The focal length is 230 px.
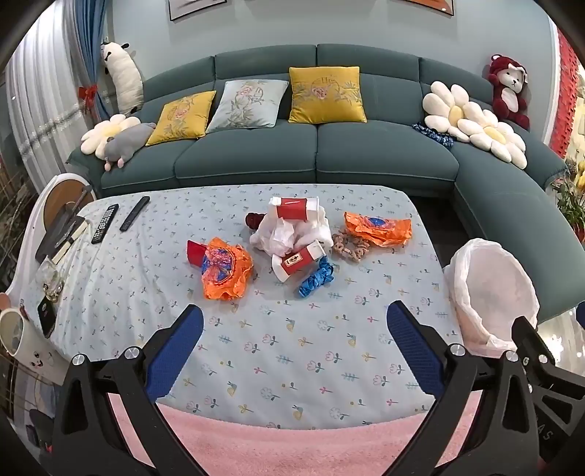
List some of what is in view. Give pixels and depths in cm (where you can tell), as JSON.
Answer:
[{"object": "beige scrunchie-like ring", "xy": [350, 247]}, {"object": "crumpled orange wrapper", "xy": [227, 273], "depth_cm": 37.1}, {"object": "tabletop", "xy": [278, 352], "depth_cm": 29.9}, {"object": "white mug", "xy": [15, 335]}]

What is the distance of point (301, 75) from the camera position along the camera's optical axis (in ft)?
3.56

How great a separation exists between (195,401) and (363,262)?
14.63 inches

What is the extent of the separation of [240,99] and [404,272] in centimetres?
121.1

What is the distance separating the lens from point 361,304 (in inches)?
13.63

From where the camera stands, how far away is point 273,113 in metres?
1.09

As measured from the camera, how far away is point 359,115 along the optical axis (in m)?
1.07

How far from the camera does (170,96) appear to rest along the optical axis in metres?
1.27

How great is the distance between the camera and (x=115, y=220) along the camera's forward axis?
0.56 meters

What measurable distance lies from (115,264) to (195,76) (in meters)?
1.49

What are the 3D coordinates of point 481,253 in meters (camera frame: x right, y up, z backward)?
(0.422, -0.035, -0.375)

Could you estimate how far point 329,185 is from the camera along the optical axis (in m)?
0.59

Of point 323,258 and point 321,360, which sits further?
point 323,258

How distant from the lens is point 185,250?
1.501ft

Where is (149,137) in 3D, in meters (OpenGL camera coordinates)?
(-0.948, 0.664, -1.154)

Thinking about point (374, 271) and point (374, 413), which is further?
point (374, 271)

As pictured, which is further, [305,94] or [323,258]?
[305,94]

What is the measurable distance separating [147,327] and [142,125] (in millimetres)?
1467
